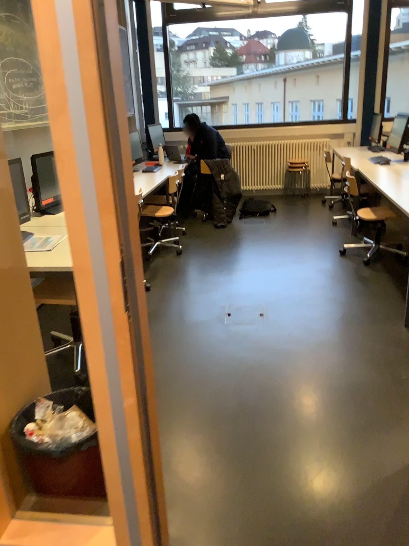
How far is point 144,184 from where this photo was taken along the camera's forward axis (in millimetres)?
4374

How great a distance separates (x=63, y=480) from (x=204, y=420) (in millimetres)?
741

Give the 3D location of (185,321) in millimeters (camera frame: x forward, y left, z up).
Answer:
(3247, 136, -347)

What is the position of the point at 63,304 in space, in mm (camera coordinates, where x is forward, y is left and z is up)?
(2317, 718, -161)

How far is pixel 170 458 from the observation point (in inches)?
78.0

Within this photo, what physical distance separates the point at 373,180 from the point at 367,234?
1.66ft

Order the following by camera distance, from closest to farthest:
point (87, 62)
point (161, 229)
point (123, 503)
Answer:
1. point (87, 62)
2. point (123, 503)
3. point (161, 229)

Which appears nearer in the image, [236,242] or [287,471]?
[287,471]

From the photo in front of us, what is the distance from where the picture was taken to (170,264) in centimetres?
436

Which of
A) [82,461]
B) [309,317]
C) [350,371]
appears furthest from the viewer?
[309,317]

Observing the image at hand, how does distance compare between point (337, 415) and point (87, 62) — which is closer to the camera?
point (87, 62)

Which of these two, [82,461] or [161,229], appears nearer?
[82,461]

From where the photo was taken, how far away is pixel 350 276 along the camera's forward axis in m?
3.85

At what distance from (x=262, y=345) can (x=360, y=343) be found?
60cm

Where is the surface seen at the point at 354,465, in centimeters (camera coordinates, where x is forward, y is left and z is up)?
(190, -62, -80)

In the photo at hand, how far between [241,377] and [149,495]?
115 cm

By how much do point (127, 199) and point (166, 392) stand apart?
1.56 m

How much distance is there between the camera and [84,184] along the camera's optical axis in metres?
1.04

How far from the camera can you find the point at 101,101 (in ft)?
3.28

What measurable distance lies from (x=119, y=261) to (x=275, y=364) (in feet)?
5.62

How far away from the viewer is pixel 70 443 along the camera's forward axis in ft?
5.41

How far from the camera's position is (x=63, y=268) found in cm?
244

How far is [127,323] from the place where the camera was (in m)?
1.22
